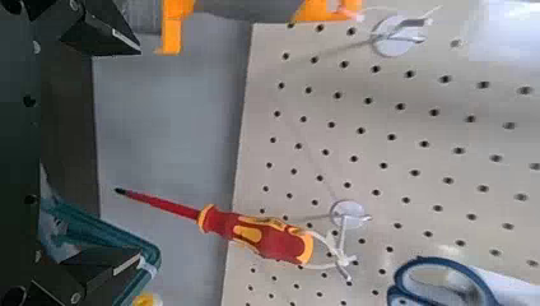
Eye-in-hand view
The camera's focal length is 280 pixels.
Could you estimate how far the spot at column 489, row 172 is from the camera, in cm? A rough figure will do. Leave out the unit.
25
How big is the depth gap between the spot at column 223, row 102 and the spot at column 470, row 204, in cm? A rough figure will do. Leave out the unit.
9
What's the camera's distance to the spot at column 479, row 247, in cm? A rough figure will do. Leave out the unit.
26
